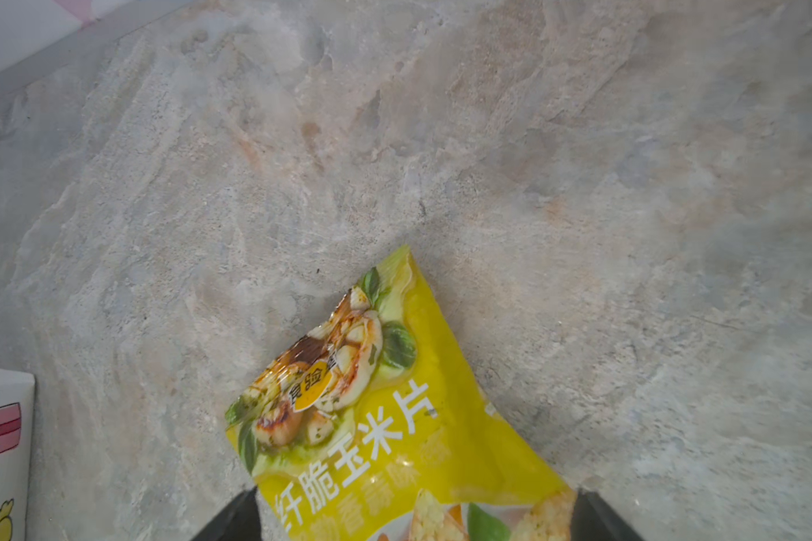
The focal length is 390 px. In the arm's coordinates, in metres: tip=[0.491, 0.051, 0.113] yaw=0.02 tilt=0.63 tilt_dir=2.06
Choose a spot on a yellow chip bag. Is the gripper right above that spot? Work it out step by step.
Yellow chip bag: at (418, 503)
Going straight down, the gripper lands at: (460, 447)
Offset right in the picture ≈ -0.014 m
Offset up in the picture ≈ -0.019 m
Picture right, in the arm's axes = (cos(yaw), sin(yaw)) = (cos(0.02), sin(0.02)) = (1.000, 0.020)
Picture up, in the arm's axes = (-sin(yaw), cos(yaw)) = (-0.020, 1.000)
Move = offset right × picture right + offset up × picture up = -0.014 × (1.000, 0.020) + (-0.019) × (-0.020, 1.000) = (-0.014, -0.019) m
Target = tip + move = (0.491, 0.051) + (-0.014, -0.019) = (0.477, 0.032) m
Distance to move = √((-0.014)² + (-0.019)²) = 0.024 m
Lined up (within 0.02 m)? 0.024 ≥ 0.02, so no
